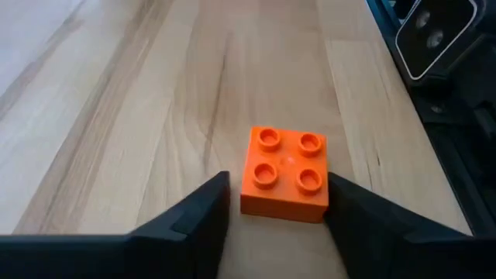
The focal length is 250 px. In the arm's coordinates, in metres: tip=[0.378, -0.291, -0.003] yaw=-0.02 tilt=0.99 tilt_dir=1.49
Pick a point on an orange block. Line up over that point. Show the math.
Orange block: pixel (284, 193)
Spot straight below the gripper: (273, 186)
Gap right in the image: about 0.002 m
Gap up in the image: about -0.010 m
Image right, in the arm's axes = (cos(yaw), sin(yaw)) = (cos(-0.02), sin(-0.02)) = (1.000, -0.020)
Image up, in the arm's axes = (-sin(yaw), cos(yaw)) = (0.020, 1.000)
Move = gap right * image right + gap up * image up = 0.002 * (1.000, -0.020) + (-0.010) * (0.020, 1.000) = (0.002, -0.010) m
Target = tip + move = (0.378, -0.291) + (0.002, -0.010) = (0.380, -0.301) m
Distance to move = sqrt(0.002^2 + (-0.010)^2) = 0.010 m
Already lined up (within 0.02 m)? 0.010 < 0.02, so yes
